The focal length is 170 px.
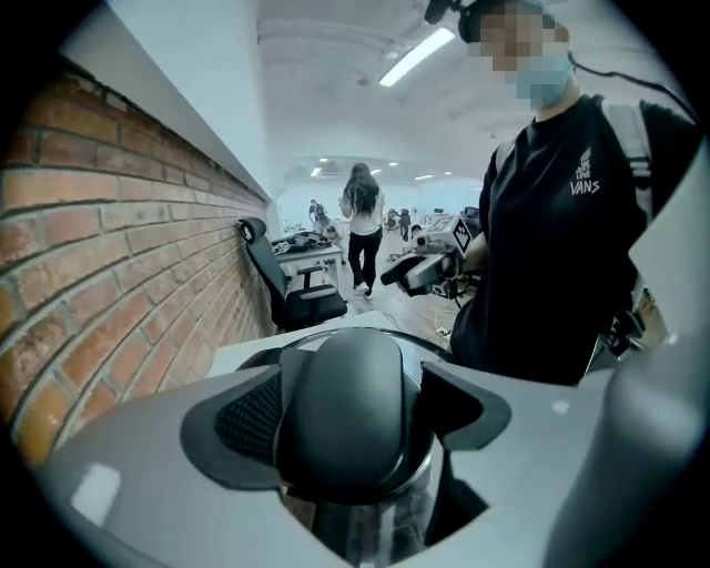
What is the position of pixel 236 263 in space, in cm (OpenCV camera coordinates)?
(-66.7, -11.2, 83.2)

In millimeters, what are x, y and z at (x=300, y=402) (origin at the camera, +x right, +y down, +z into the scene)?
(-28, 62, 74)

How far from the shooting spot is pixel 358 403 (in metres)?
0.07

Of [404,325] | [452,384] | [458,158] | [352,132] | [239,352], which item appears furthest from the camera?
[458,158]

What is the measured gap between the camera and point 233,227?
2.762ft

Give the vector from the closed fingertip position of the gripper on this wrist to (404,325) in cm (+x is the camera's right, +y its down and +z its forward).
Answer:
(53.8, 41.2, 164.7)

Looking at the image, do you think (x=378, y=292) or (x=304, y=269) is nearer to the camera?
(x=304, y=269)

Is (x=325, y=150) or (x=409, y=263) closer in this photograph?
(x=409, y=263)

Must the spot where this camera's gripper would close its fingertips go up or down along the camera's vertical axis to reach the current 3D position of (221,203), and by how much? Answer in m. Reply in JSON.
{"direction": "up", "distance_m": 0.461}

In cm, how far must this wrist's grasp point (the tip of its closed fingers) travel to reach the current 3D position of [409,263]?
26.5

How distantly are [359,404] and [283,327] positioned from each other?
124.2 centimetres

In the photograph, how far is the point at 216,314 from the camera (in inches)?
20.35

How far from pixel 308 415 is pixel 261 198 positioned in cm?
262.9

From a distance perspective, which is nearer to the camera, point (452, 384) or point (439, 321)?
point (452, 384)

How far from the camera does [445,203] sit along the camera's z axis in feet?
14.26

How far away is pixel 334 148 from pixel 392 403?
3.13 metres

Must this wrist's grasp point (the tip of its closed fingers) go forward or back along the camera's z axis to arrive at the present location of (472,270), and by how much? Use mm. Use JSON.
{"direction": "forward", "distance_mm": 221}

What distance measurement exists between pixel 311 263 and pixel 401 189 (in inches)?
179.61

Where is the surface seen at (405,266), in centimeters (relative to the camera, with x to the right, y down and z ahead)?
(10.4, -3.4, 33.2)

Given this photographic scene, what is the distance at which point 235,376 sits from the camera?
63mm

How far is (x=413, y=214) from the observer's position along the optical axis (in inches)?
194.43

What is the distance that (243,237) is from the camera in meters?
0.98

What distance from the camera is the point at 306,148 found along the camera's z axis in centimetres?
211.8

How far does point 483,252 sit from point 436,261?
167mm

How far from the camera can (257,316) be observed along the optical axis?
1.06 m

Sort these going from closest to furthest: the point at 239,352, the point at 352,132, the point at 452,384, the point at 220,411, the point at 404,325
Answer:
the point at 220,411
the point at 452,384
the point at 239,352
the point at 404,325
the point at 352,132
